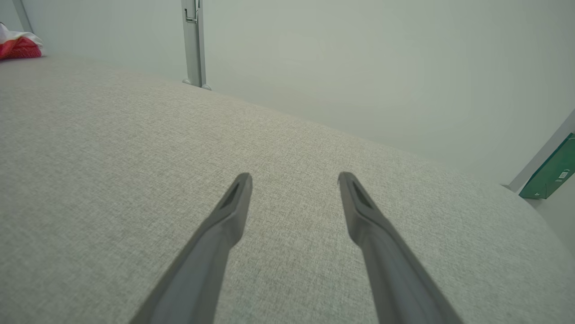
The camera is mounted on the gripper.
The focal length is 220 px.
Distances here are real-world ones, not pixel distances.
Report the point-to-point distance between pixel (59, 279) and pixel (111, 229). 3.2 cm
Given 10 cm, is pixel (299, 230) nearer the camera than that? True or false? false
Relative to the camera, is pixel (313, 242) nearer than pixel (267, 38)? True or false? true
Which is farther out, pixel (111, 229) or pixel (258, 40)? pixel (258, 40)
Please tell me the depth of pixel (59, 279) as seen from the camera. 10.8 cm
